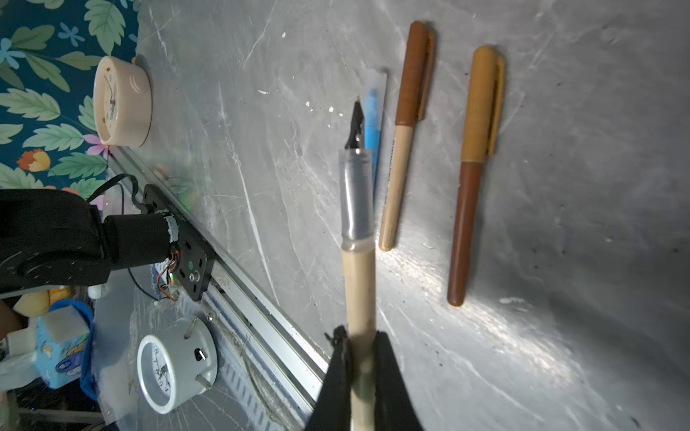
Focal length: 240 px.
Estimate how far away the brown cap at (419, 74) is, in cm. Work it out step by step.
True size ≈ 1.7 cm
Edges: (402, 72), (430, 76)
Size in the image = sqrt((430 - 402)^2 + (76 - 72)^2) = 28 px
Distance from the camera = focal length * true size / size in the image = 240 * 1.7 / 28 = 14.6 cm
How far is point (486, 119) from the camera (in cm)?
12.9
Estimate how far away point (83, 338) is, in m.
0.56
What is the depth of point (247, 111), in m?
0.25
